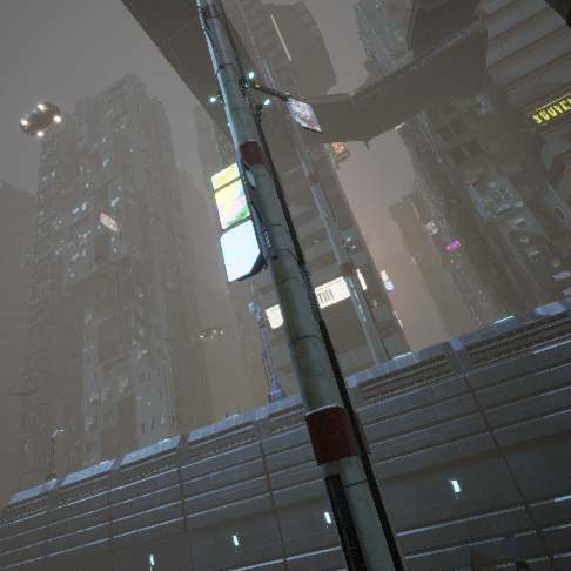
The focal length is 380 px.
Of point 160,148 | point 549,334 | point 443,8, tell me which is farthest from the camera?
point 160,148

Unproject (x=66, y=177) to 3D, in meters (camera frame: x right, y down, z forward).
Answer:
(-41.18, -19.99, 71.15)

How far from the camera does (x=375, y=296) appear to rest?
35.9m

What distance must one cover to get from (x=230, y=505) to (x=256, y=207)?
1819 centimetres

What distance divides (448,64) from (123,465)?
42.0 m

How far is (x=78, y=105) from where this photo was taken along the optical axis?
76.5 meters

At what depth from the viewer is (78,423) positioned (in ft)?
157

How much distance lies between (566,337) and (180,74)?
111 feet

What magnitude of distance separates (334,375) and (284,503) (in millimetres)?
14406

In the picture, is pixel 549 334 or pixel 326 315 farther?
pixel 326 315

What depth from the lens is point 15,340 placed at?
227 feet

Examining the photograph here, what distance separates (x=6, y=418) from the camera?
6297 cm

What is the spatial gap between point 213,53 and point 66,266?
166 feet

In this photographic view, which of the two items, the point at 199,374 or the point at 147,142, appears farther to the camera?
the point at 147,142

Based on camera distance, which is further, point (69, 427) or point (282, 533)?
point (69, 427)

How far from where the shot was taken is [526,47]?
3593cm

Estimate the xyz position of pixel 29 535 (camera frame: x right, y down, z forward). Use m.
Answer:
(-18.63, 18.23, 26.39)

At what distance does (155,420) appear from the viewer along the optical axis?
42.8 meters

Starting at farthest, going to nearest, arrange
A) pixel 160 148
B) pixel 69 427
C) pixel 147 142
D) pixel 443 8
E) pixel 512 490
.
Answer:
pixel 160 148
pixel 147 142
pixel 69 427
pixel 443 8
pixel 512 490

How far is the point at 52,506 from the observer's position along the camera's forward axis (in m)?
27.0

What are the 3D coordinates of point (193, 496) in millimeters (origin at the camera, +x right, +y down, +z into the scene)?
(-5720, 13091, 22630)

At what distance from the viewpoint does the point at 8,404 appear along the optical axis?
63.0 metres

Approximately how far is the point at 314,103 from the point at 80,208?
42.6m
